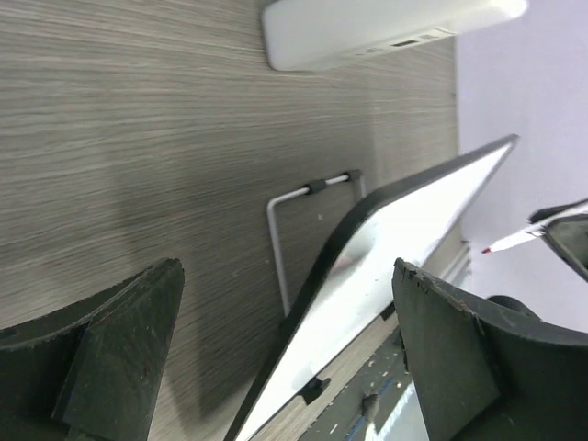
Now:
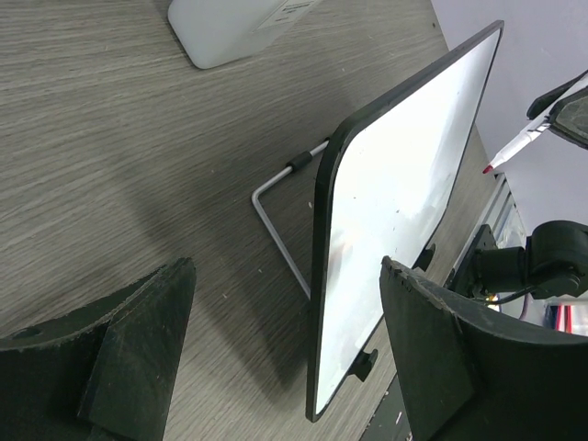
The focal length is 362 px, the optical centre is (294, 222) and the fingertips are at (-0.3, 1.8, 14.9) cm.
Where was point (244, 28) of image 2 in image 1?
[332, 52]
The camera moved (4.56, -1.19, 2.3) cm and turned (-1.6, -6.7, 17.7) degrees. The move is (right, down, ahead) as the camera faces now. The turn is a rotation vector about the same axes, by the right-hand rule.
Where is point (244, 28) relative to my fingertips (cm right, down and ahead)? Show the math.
Match in image 1: (332, 52)
Lens distortion: small
With the camera's turn undone = (332, 52) rotated by (1.6, 6.7, -17.7) degrees = (319, 28)
Parallax in x = 319 - 244 = 75 px
Pixels from centre = 319 - 294 = 25 px
Depth = (focal length * move right - pixels from centre * move ahead) / parallax = (362 * 4.56 - 25 * 2.3) / 75 = (1650.72 - 57.5) / 75 = 1593.22 / 75 = 21.2 cm
Right of the camera ≈ -3.0 cm
Down from the camera ≈ -11.5 cm
Offset = (right, down, depth) - fingertips = (-3.0, -11.5, 21.2) - (-0.3, 1.8, 14.9) = (-2.7, -13.3, 6.3) cm
Between the fingers? no
